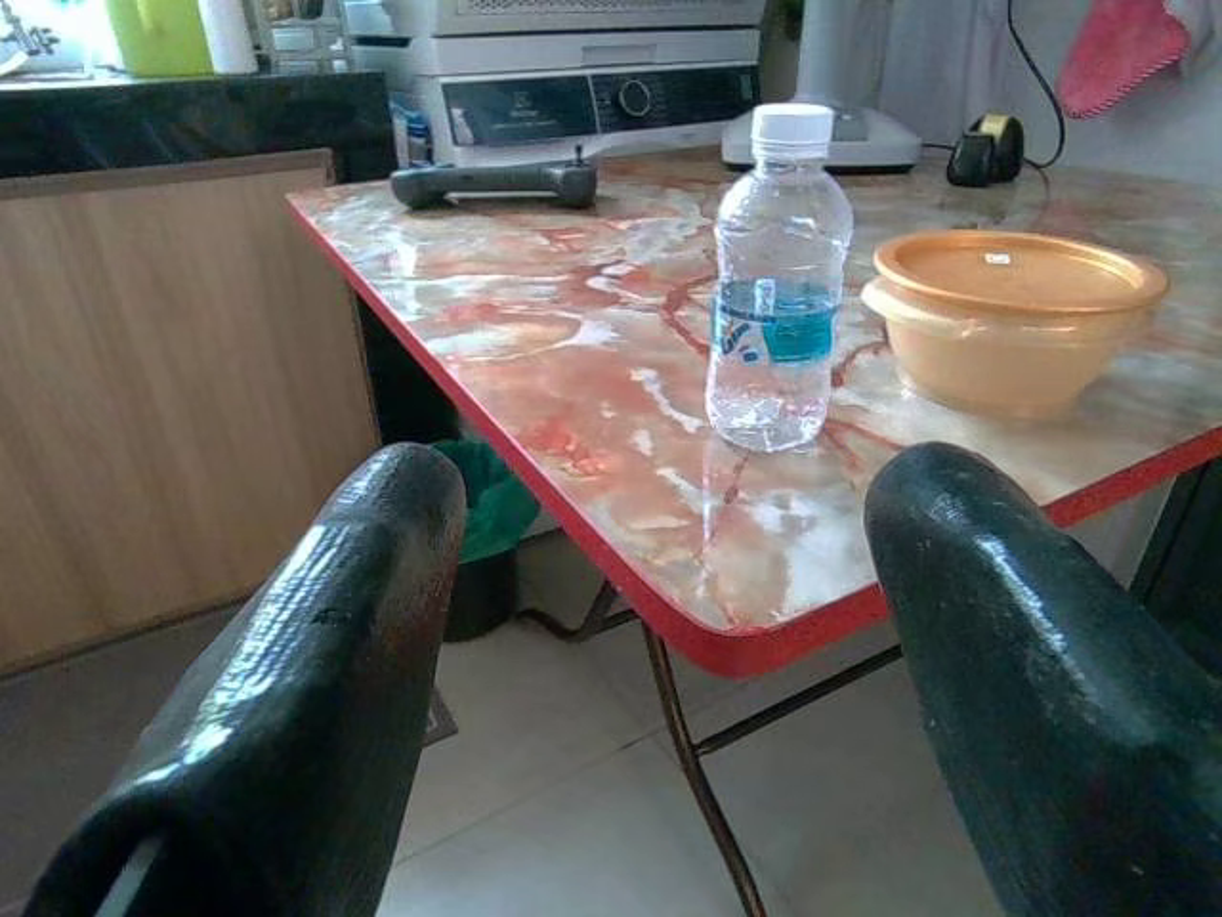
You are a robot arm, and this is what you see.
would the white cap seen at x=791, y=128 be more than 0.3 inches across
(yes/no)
Yes

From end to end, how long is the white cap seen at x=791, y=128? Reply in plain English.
The span of the white cap seen at x=791, y=128 along its longest direction is 1.2 inches.

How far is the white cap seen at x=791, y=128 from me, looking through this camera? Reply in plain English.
Along the camera's viewing axis, the white cap seen at x=791, y=128 is 11.4 inches out.

